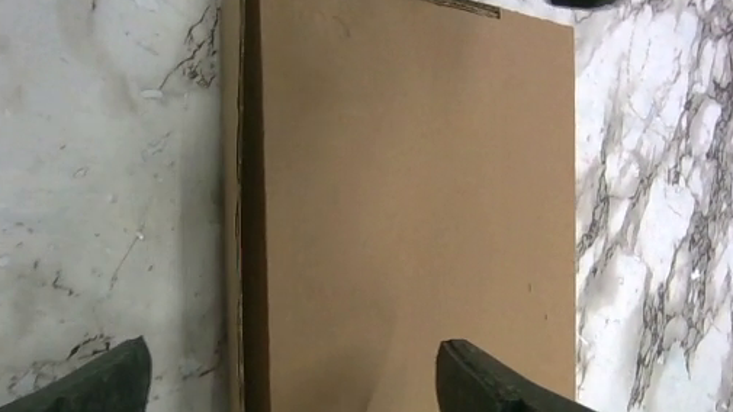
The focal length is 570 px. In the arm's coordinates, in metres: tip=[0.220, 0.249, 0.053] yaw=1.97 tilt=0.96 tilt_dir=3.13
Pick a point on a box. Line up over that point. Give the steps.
Box: at (396, 113)
Where the gripper would land: (276, 345)
Gap right in the image ≈ 0.040 m
Gap up in the image ≈ 0.068 m
Image right, in the arm's axes = (cos(yaw), sin(yaw)) = (cos(1.97), sin(1.97)) = (-0.389, 0.921)
Image up, in the arm's axes = (-sin(yaw), cos(yaw)) = (-0.921, -0.389)
Move = gap right · image right + gap up · image up = 0.040 · (-0.389, 0.921) + 0.068 · (-0.921, -0.389) = (-0.078, 0.010) m
New position = tip + move = (0.220, 0.249) + (-0.078, 0.010) = (0.142, 0.259) m
Distance to move = √((-0.078)² + 0.010²) = 0.079 m
Already lined up (within 0.02 m)? 0.079 ≥ 0.02, so no
